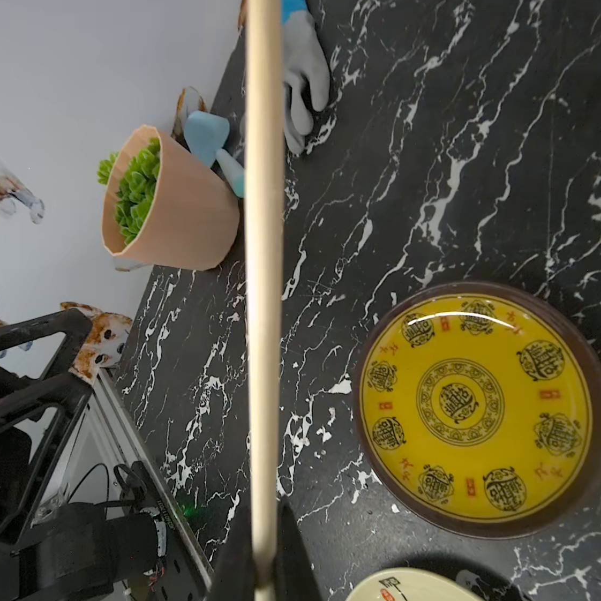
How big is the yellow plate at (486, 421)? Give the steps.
Physical span ≈ 14.8 cm
Edges: (384, 482), (578, 333)
Span in pixels = √((578 - 384)² + (482 - 333)²) = 245 px
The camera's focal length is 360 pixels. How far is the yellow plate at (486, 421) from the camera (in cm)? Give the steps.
Depth = focal length × physical span / span in pixels = 360 × 14.8 / 245 = 21.7 cm
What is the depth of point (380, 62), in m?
0.336
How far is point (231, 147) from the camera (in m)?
0.480
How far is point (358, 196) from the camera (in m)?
0.332
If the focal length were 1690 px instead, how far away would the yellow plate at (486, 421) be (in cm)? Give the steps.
Depth = focal length × physical span / span in pixels = 1690 × 14.8 / 245 = 102.1 cm
